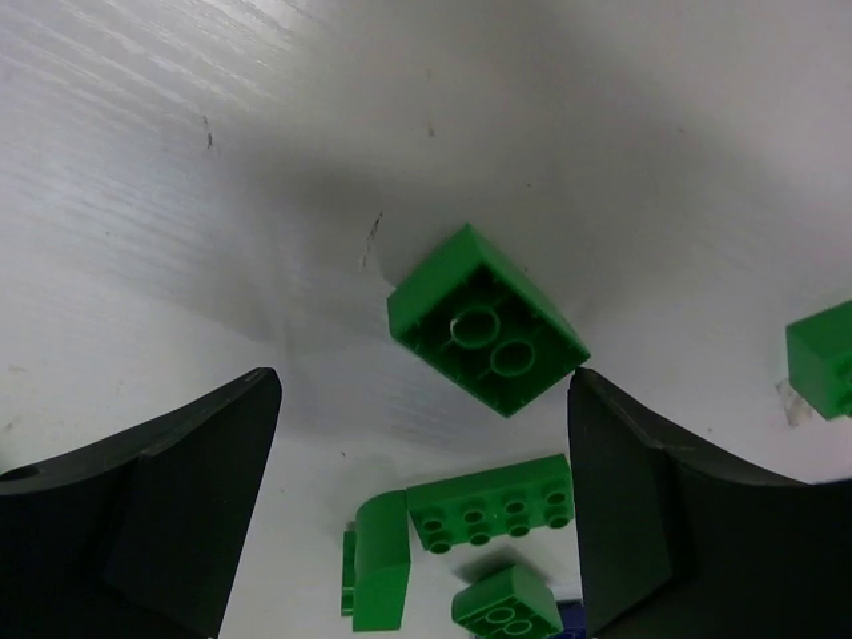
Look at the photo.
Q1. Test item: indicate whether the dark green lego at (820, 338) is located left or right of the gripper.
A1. Right

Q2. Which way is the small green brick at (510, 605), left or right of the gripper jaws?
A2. Right

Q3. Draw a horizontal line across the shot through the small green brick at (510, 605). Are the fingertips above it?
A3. Yes

